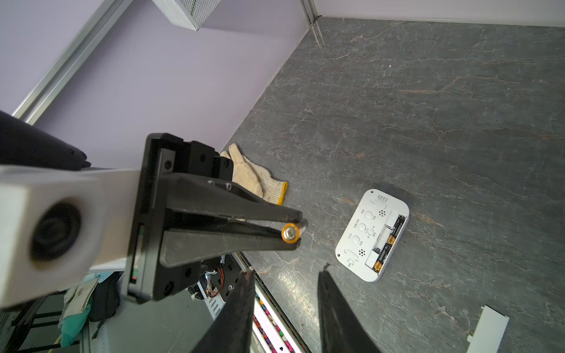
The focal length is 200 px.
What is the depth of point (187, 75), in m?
0.549
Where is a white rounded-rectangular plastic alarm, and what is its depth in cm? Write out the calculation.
Position in the image: (371, 235)
Edge pixels: (353, 272), (392, 196)
Span in pixels = sqrt((392 - 353)^2 + (272 - 196)^2) = 85 px
Physical span ≈ 13.6 cm
Distance from the camera = focal length * physical span / span in pixels = 200 * 13.6 / 85 = 32.0 cm
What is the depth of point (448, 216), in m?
0.331
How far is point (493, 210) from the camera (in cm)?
30.8
